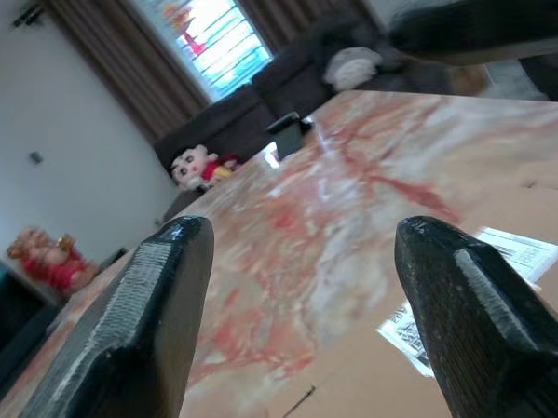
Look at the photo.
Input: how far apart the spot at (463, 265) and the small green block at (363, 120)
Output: Not in the image.
